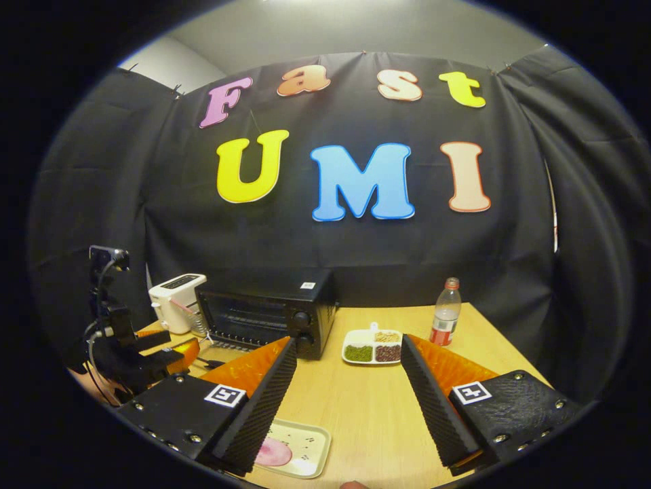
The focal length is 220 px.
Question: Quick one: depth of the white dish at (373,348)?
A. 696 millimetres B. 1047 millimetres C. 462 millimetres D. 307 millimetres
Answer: C.

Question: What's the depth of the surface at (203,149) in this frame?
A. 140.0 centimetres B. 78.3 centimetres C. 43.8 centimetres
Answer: B.

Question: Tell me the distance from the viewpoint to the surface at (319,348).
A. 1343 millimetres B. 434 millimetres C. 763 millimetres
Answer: B.

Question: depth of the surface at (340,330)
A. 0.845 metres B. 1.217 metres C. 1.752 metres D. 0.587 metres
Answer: D.

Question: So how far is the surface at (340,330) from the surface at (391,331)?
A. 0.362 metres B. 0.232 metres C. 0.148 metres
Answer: C.

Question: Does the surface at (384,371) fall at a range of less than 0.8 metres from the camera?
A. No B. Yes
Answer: B.

